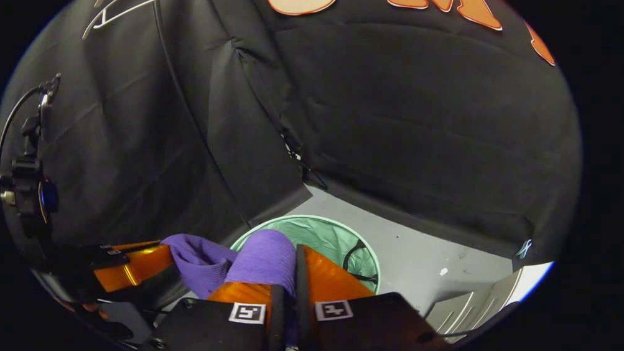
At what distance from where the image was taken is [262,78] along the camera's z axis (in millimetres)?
738

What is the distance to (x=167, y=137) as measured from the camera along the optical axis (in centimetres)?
64.9

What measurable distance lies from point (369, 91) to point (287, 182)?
680 mm

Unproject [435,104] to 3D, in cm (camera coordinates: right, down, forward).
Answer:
(39.1, -23.5, 49.2)

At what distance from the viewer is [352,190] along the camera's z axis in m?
0.923

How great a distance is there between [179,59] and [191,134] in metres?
0.386

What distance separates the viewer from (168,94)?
0.583m

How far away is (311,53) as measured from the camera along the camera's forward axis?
1.860 feet

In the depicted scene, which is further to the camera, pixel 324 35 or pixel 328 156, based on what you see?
pixel 328 156

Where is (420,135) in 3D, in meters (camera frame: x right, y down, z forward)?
(0.368, -0.141, 0.588)

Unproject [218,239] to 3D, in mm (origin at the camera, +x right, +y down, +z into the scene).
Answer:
(-511, 419, 985)

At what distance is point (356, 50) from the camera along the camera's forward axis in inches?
19.42

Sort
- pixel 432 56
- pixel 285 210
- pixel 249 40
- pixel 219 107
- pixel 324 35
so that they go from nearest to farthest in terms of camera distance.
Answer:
1. pixel 432 56
2. pixel 324 35
3. pixel 249 40
4. pixel 219 107
5. pixel 285 210

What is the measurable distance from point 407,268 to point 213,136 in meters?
1.092

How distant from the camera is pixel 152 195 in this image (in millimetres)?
658

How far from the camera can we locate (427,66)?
42.5 centimetres

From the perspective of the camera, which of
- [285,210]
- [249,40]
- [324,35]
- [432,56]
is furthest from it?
[285,210]

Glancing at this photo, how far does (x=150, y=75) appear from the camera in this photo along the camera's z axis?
19.22 inches

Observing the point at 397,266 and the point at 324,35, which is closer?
the point at 324,35

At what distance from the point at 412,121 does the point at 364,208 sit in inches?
21.10

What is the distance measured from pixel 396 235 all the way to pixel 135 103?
51.03 inches

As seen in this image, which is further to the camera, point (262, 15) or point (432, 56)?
point (262, 15)

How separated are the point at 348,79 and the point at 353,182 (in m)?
0.498
